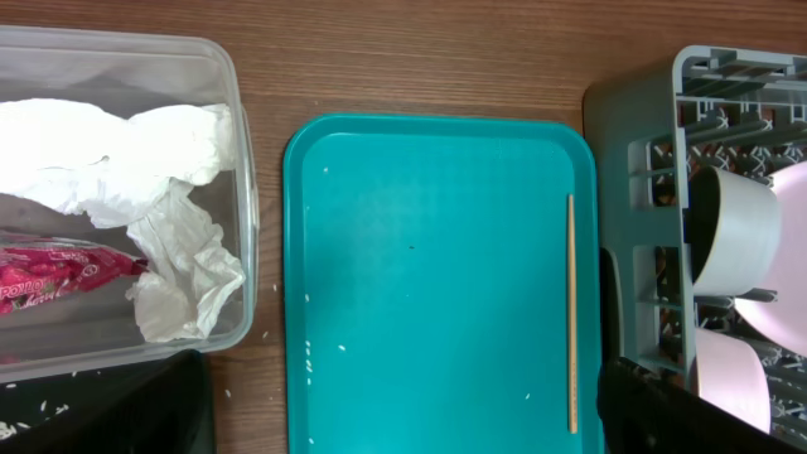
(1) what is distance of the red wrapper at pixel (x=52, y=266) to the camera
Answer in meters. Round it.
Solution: That's 0.24 meters.
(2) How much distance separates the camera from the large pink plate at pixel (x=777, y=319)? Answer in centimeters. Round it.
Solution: Depth: 38 centimeters.
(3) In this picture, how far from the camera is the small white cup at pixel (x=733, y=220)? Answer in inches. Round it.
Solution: Around 13 inches.
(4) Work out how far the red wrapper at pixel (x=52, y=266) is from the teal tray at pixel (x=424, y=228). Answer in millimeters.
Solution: About 269 millimeters apart.
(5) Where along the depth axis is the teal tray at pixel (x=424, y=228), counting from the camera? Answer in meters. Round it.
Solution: Its depth is about 0.38 meters.
